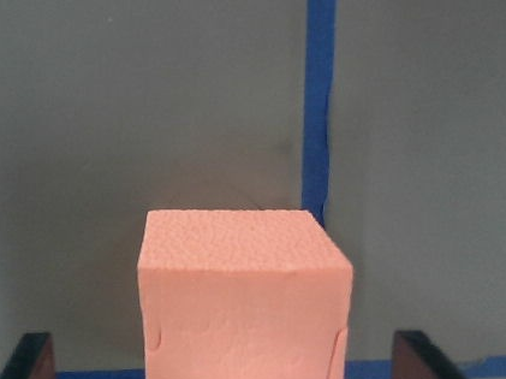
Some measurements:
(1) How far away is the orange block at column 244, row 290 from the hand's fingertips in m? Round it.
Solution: 0.02m
